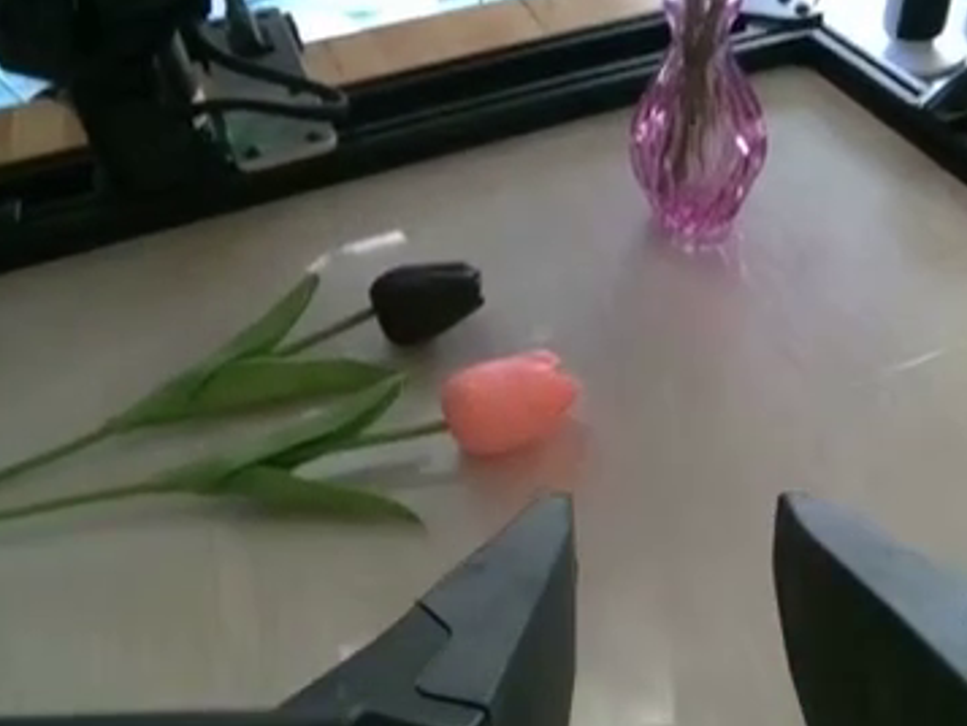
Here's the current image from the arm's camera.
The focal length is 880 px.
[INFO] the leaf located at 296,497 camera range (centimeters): 30.4
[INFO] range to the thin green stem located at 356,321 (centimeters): 35.9
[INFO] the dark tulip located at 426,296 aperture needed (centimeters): 2.9
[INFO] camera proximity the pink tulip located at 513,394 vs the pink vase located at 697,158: pink tulip
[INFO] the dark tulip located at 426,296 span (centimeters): 4.3
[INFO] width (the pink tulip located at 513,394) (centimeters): 3.2
